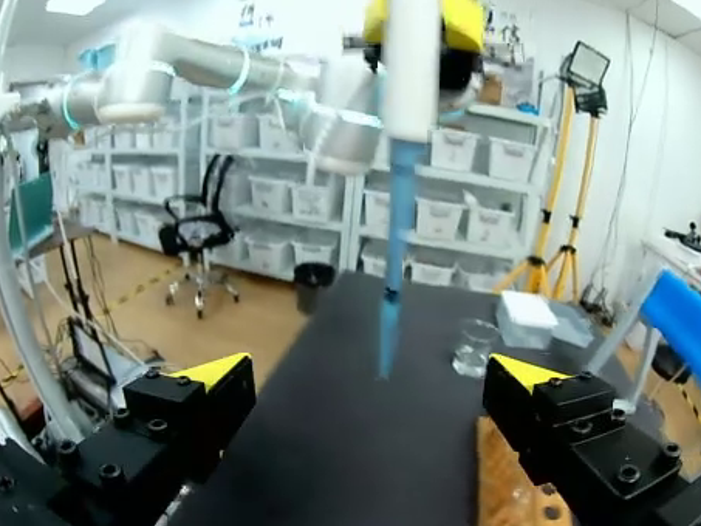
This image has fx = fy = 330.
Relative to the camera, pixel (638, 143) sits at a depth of 171.3 centimetres.
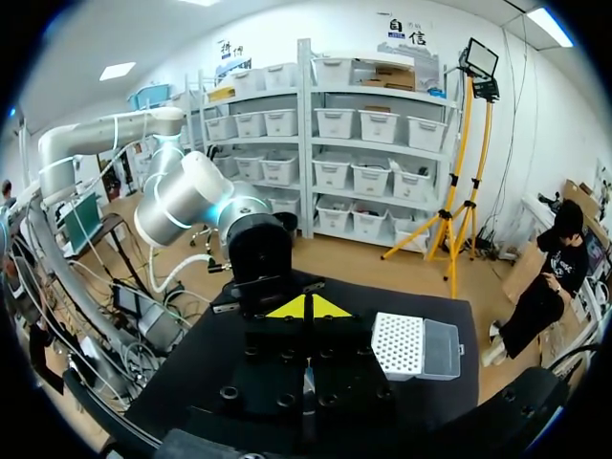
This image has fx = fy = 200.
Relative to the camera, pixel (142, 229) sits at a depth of 24.3 centimetres.
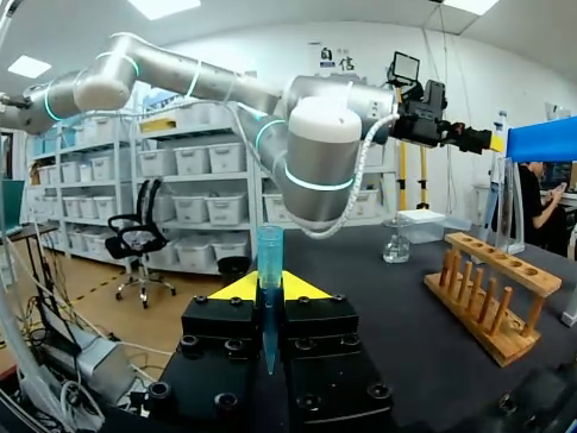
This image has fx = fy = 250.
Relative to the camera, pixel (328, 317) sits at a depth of 8.2 centimetres.
